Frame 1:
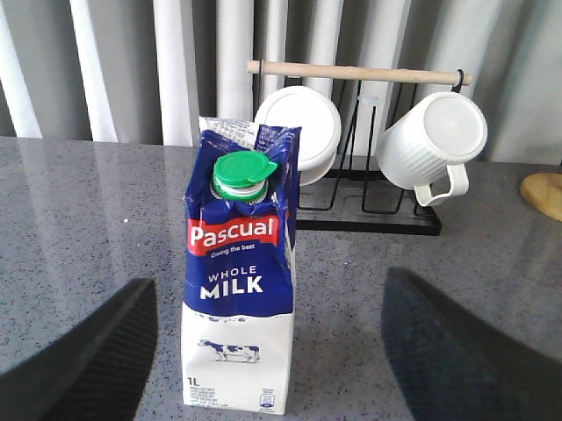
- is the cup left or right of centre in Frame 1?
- right
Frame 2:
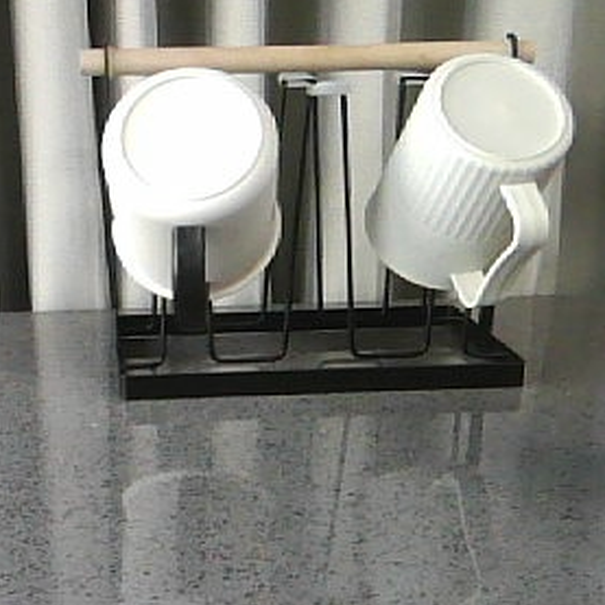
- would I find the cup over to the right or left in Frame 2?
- right
